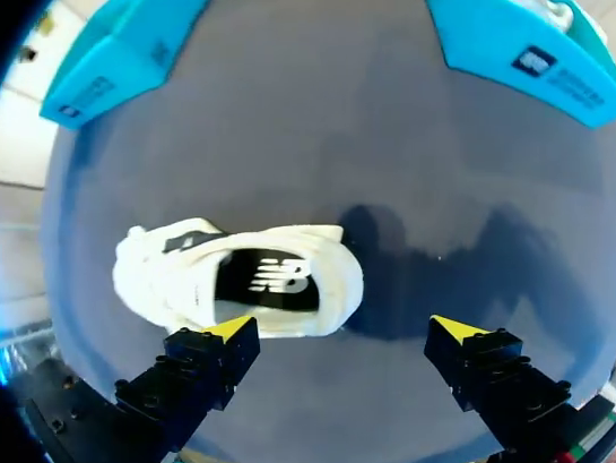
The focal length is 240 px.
Operator: How far is the point at column 246, row 93 from the point at column 207, row 216, in mm?
Robot: 153 mm
Operator: Estimate the camera's range to the point at column 246, row 93. Measure in mm.
Robot: 248 mm
Operator: Using depth, how far is the point at column 208, row 183 from the point at column 189, row 386, in mm?
Robot: 234 mm
Operator: Where along the depth axis is the point at column 395, row 356, counting from the camera, in mm?
Robot: 223 mm
Operator: I want to know how far the point at column 208, row 183 is from the camera. Measure in mm.
Robot: 254 mm
Operator: Quick one: depth of the point at column 282, row 411, in mm?
Robot: 242 mm
Operator: the point at column 189, row 386 or the point at column 207, row 216 nearer to camera
Robot: the point at column 189, row 386
Operator: What depth does the camera see the point at column 298, row 350 at, in mm?
Robot: 239 mm
